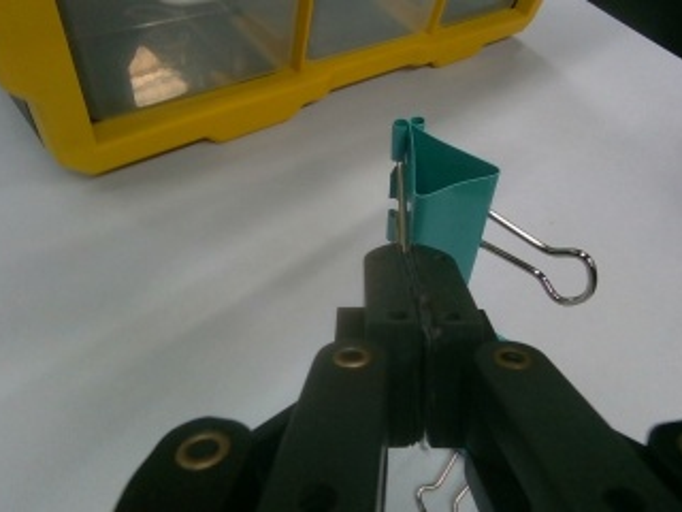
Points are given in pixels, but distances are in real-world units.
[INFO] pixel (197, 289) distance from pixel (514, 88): 29.7 centimetres
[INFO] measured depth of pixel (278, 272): 21.9 centimetres
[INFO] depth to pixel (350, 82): 30.3 centimetres
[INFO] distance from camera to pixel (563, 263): 26.2 centimetres
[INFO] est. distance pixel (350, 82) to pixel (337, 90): 1.2 centimetres
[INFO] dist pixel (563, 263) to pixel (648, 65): 32.4 centimetres
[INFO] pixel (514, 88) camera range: 36.4 centimetres
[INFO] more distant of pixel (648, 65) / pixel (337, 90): pixel (648, 65)
